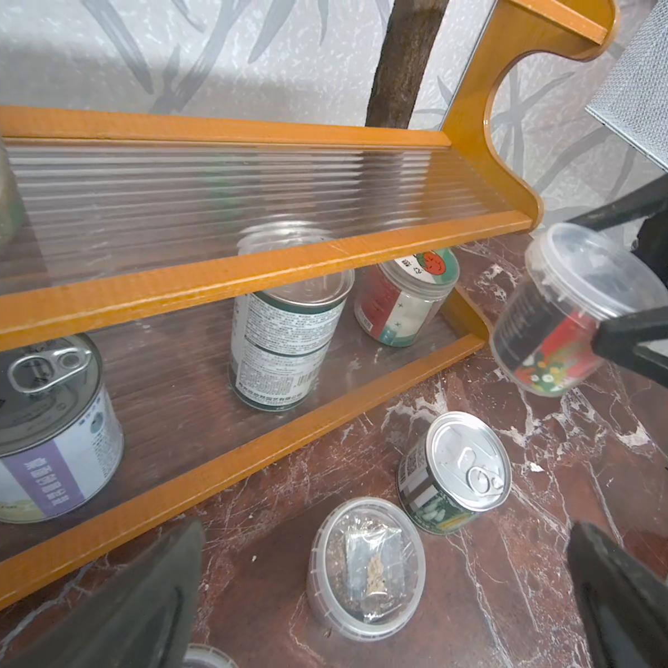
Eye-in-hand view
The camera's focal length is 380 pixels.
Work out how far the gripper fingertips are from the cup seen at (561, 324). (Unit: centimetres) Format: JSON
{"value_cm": 12.4}
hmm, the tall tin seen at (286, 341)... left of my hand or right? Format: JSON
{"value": "left"}
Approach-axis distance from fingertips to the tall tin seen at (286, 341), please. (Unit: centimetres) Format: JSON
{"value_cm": 15.4}
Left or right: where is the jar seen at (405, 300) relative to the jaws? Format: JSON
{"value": "right"}
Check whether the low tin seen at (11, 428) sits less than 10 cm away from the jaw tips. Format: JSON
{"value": false}
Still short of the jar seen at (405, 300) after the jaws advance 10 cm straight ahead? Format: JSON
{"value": true}
